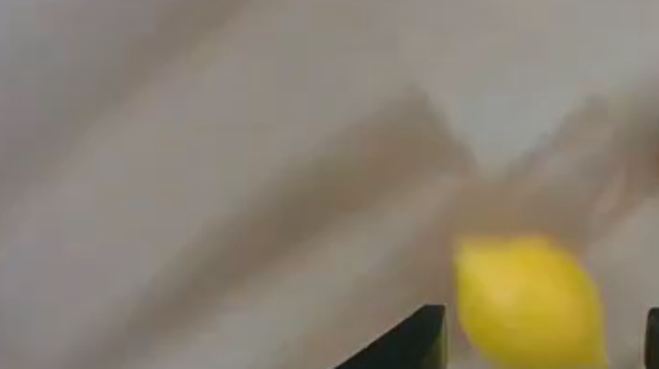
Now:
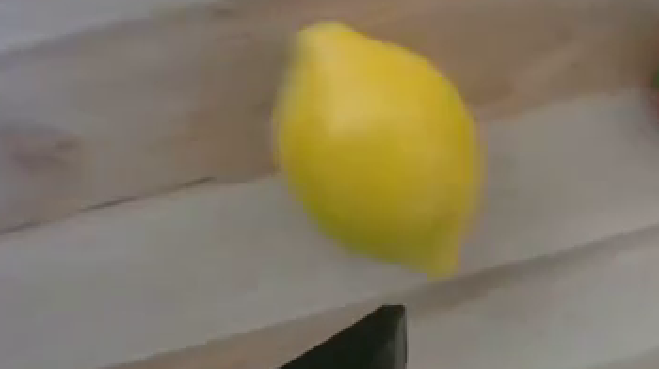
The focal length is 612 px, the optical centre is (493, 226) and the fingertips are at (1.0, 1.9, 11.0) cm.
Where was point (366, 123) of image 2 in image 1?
[517, 297]
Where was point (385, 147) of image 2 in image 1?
[535, 306]
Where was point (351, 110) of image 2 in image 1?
[504, 294]
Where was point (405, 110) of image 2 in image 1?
[538, 279]
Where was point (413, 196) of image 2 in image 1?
[564, 332]
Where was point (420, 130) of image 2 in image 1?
[552, 287]
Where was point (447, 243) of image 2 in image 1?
[596, 349]
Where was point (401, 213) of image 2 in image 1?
[562, 343]
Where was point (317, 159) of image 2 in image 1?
[496, 331]
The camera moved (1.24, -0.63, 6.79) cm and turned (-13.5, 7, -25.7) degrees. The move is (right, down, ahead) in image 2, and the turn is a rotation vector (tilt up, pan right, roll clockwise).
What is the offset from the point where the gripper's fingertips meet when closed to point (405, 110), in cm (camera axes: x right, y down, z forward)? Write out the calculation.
Same point in image 1: (538, 279)
Lens distortion: small
With the camera's turn undone = (538, 279) rotated by (13.5, -7, 25.7) degrees = (470, 136)
Shift in x = 470 - 405 = 65 px
Pixels from centre = 470 - 493 = -23 px
Depth = (focal length * move right - pixels from centre * move ahead) / shift = (612 * 1.24 - (-23) * 6.79) / 65 = (758.88 - (-156.17)) / 65 = 915.05 / 65 = 14.1 cm
Right of the camera = (x - centre x) * depth / focal length = (405 - 493) * 14.1 / 612 = -2.0 cm
Down from the camera = (y - centre y) * depth / focal length = (110 - 226) * 14.1 / 612 = -2.7 cm
Offset = (right, down, depth) - fingertips = (-2.0, -2.7, 14.1) - (1.0, 1.9, 11.0) = (-3.0, -4.6, 3.1) cm
Between the fingers? no
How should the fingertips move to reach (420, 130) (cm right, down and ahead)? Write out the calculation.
Same point in image 1: (552, 287)
Lens distortion: small
With the camera's turn undone = (552, 287) rotated by (13.5, -7, 25.7) degrees = (479, 150)
Shift in x = 479 - 420 = 59 px
Pixels from centre = 479 - 493 = -14 px
Depth = (focal length * move right - pixels from centre * move ahead) / shift = (612 * 1.24 - (-14) * 6.79) / 59 = (758.88 - (-95.06)) / 59 = 853.94 / 59 = 14.5 cm
Right of the camera = (x - centre x) * depth / focal length = (420 - 493) * 14.5 / 612 = -1.7 cm
Down from the camera = (y - centre y) * depth / focal length = (130 - 226) * 14.5 / 612 = -2.3 cm
Offset = (right, down, depth) - fingertips = (-1.7, -2.3, 14.5) - (1.0, 1.9, 11.0) = (-2.7, -4.2, 3.5) cm
Between the fingers? no
